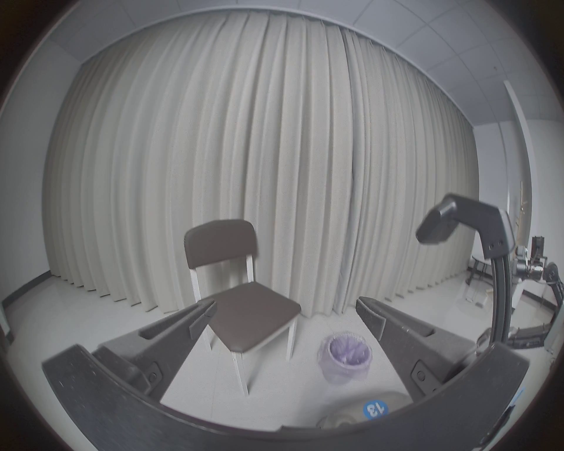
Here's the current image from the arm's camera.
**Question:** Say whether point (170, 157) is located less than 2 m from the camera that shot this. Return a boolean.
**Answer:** True

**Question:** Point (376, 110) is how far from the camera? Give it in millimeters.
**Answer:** Looks like 924 mm.

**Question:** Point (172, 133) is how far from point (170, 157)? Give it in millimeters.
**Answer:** approx 172 mm

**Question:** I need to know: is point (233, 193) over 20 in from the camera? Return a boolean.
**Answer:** True

